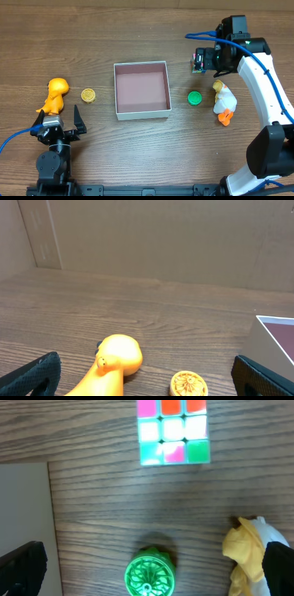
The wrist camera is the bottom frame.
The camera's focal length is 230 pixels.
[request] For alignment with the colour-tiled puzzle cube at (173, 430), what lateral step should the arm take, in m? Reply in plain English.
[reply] The lateral move that lines the hand up with the colour-tiled puzzle cube at (173, 430) is 0.017 metres to the right.
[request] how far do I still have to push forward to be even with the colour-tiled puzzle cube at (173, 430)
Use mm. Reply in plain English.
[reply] To be level with the colour-tiled puzzle cube at (173, 430), the gripper must still advance 105 millimetres.
